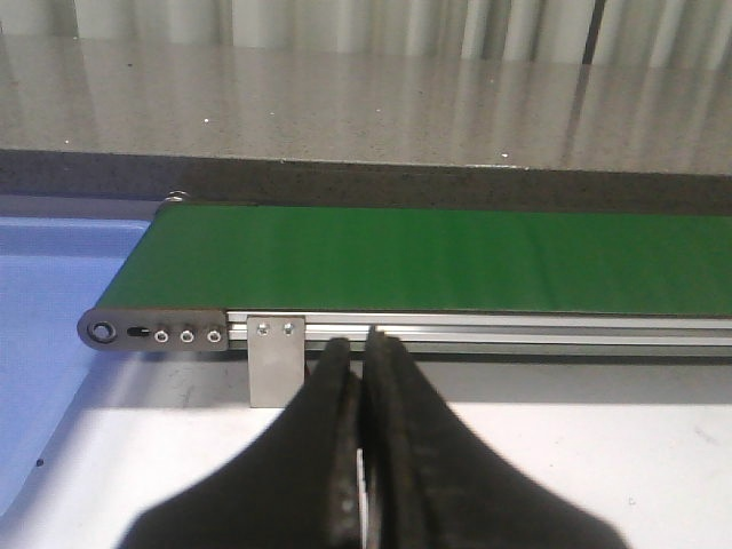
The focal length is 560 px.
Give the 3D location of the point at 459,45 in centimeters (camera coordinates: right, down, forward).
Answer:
(17.9, -39.7, 109.8)

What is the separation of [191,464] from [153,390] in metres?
0.07

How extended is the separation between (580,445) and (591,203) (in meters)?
0.26

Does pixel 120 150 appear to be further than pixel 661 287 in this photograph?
Yes

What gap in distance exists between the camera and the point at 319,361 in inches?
4.32

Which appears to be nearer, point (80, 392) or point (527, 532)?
point (527, 532)

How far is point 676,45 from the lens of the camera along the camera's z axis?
1.13 metres

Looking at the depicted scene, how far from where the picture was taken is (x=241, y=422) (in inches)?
13.28

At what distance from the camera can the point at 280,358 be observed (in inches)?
13.08

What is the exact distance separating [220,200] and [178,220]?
0.08m

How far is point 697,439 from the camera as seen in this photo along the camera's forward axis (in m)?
0.34

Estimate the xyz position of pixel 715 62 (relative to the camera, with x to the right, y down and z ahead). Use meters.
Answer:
(0.707, -0.379, 1.147)

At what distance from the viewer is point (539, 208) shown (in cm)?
51.9

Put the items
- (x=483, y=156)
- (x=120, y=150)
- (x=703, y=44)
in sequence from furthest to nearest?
(x=703, y=44) → (x=483, y=156) → (x=120, y=150)

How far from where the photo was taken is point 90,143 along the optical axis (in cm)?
49.4

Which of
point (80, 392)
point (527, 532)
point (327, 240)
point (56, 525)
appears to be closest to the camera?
point (527, 532)

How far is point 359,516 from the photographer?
0.08 meters

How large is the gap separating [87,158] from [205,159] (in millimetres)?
98

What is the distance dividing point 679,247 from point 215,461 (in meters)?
0.35

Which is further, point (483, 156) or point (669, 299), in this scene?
point (483, 156)

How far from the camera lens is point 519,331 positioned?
338mm

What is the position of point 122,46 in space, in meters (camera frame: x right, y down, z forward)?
(-0.428, -0.355, 0.991)

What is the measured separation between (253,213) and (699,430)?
339 millimetres
